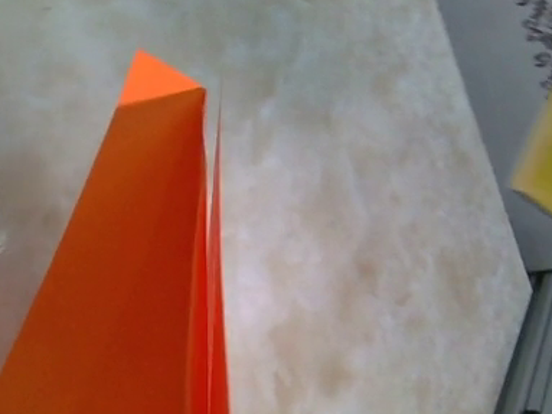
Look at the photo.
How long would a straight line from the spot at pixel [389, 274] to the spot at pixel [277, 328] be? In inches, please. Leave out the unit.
4.6

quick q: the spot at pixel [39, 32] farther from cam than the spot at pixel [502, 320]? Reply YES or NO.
NO

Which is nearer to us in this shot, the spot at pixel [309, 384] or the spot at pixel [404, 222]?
spot at pixel [309, 384]

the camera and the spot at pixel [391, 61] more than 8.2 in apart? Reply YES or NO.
YES

